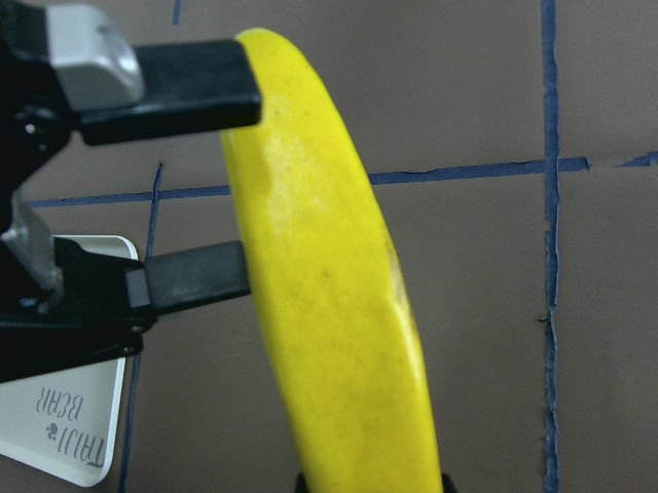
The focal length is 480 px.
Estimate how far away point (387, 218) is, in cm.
39.9
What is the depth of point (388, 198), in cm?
40.2
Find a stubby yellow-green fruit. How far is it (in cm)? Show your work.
Location: (325, 277)
Edge pixels: (251, 286), (393, 248)
Size in the image = √((393 - 251)² + (286 - 248)²) = 147 px
Physical size ≈ 3.9 cm
Depth = focal length × physical size / size in the image = 480 × 3.9 / 147 = 12.7 cm
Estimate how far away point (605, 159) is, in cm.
33.2
